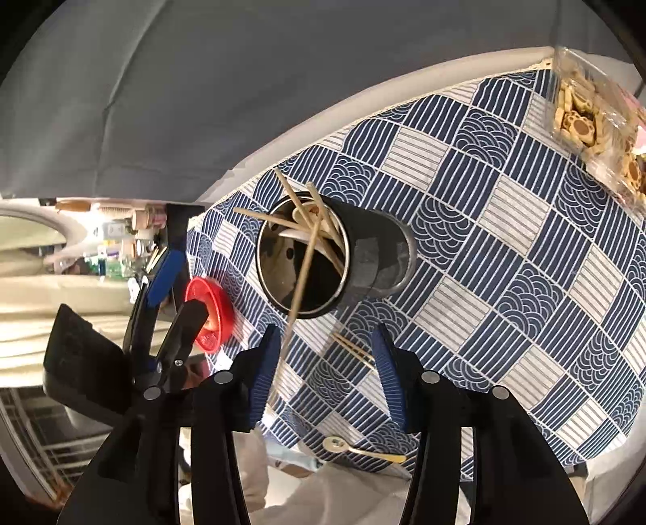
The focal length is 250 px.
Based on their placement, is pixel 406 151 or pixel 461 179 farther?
pixel 406 151

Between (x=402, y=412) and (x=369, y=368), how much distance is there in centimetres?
29.2

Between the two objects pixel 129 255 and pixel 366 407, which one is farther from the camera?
pixel 129 255

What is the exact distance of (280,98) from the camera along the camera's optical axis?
30.7cm

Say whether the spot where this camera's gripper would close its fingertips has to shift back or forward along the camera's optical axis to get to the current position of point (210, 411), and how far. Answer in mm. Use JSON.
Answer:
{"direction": "back", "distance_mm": 64}

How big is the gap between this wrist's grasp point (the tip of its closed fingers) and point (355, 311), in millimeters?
232

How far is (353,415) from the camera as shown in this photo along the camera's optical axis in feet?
1.191

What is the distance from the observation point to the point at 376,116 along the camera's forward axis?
0.314m

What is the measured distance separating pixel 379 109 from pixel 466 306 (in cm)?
30.3

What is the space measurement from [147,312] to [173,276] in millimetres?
42

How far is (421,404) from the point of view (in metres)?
0.072

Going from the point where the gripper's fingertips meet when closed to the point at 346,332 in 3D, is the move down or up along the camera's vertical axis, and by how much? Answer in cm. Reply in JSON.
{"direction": "down", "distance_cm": 5.9}

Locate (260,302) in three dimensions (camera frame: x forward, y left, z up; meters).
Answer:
(0.475, 0.122, -0.067)

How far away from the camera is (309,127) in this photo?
0.387 meters

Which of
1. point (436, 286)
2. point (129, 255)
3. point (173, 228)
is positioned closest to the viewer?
point (436, 286)

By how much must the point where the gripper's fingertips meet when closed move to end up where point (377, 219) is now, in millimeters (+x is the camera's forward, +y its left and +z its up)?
(109, -54, 84)

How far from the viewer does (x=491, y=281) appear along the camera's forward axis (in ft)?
0.804

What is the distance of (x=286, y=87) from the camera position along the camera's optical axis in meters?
0.284

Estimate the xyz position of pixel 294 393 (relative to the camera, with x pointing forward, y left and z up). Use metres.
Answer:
(0.436, 0.055, -0.242)

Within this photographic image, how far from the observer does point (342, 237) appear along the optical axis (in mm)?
183

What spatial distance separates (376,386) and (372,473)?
8.03 inches

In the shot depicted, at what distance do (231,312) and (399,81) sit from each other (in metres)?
0.540

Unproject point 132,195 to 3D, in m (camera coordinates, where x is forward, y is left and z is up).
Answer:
(0.484, 0.492, 0.188)

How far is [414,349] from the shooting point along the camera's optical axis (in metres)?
0.305

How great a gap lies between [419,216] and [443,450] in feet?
0.936

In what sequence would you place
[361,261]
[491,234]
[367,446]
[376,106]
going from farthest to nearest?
[367,446]
[376,106]
[491,234]
[361,261]

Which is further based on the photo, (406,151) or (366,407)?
(366,407)
